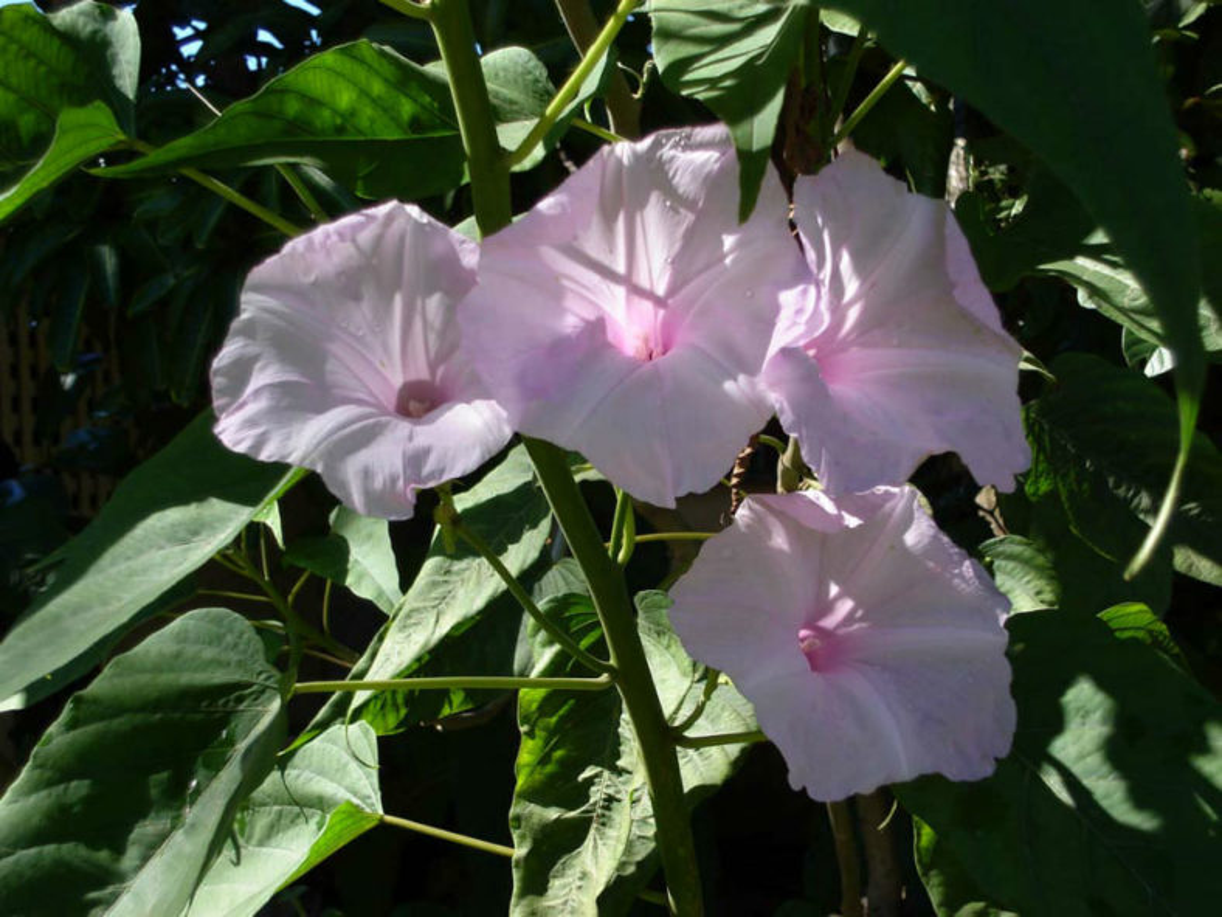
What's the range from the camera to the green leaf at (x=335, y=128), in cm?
48.9cm
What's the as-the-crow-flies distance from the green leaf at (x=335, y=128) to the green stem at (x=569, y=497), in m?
0.119m
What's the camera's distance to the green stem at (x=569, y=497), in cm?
51.1cm
